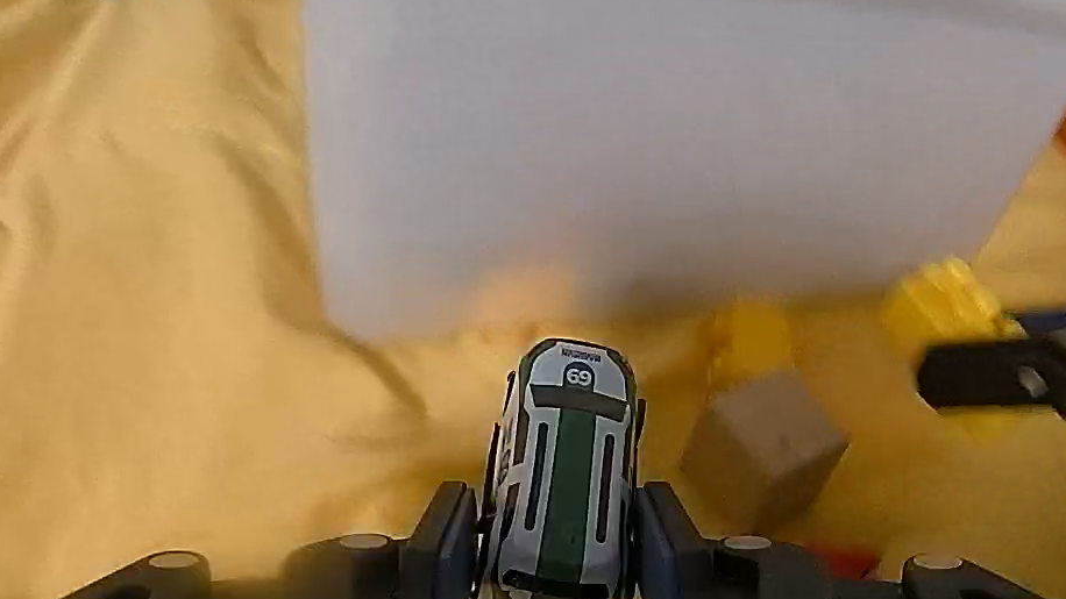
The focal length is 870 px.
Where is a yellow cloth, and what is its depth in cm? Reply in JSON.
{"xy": [7, 273], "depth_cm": 22.1}
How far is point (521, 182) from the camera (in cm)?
20.6
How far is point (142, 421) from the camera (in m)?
0.20
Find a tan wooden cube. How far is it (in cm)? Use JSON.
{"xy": [762, 448], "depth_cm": 20.1}
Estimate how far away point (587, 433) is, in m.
0.14
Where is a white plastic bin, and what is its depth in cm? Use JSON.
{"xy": [669, 87], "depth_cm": 19.3}
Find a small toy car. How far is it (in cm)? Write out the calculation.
Pixel: (562, 491)
Opposite edges: (484, 484), (633, 497)
Size in the image = √((633 - 484)² + (497 - 484)²) = 150 px
Actual size ≈ 2.4 cm
Depth = focal length × actual size / size in the image = 870 × 2.4 / 150 = 13.9 cm
